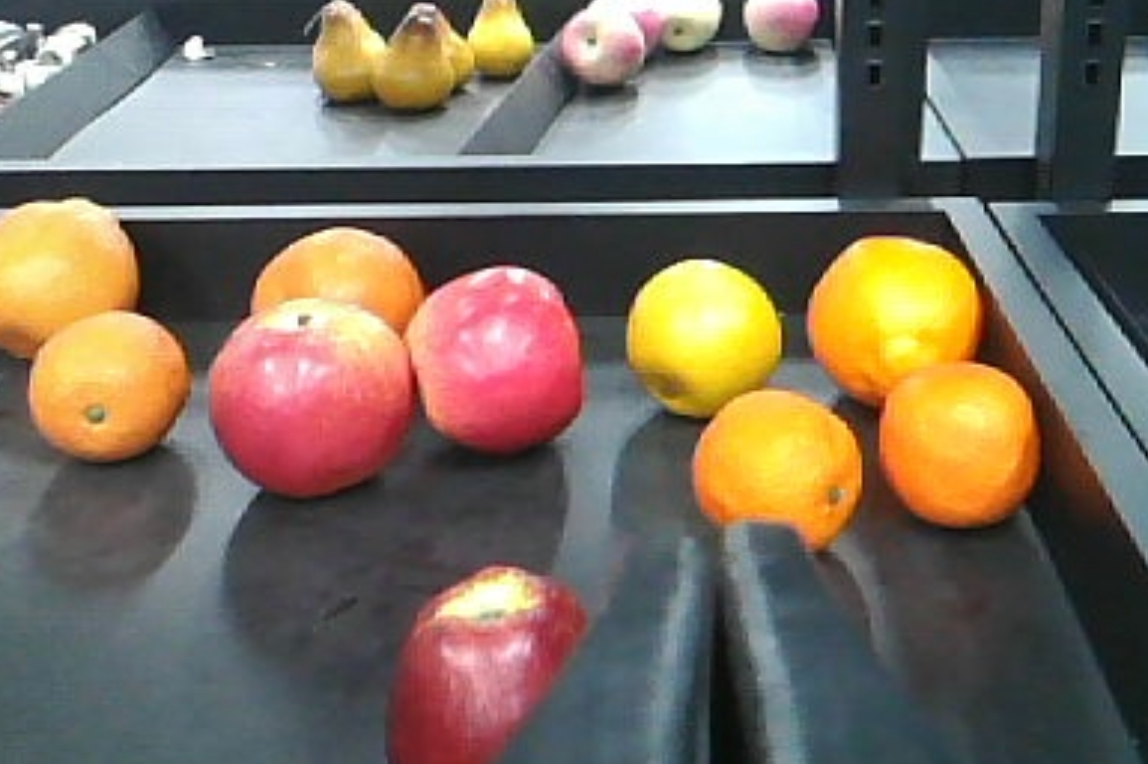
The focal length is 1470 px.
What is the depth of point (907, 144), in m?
0.93
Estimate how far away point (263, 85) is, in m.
1.48
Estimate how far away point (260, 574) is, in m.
0.64
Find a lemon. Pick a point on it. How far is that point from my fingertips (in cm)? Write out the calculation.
Where the fingertips would meet: at (717, 628), depth ~ 12.0 cm
Lemon: at (705, 329), depth ~ 74.6 cm
Ahead = object depth - fingertip depth = 74.6 - 12.0 = 62.6 cm
Right of the fingertips ~ -0.5 cm
Down from the fingertips ~ 0.5 cm
Total distance = sqrt(ahead**2 + right**2 + down**2) = sqrt(62.6**2 + (-0.5)**2 + 0.5**2) = 62.6 cm
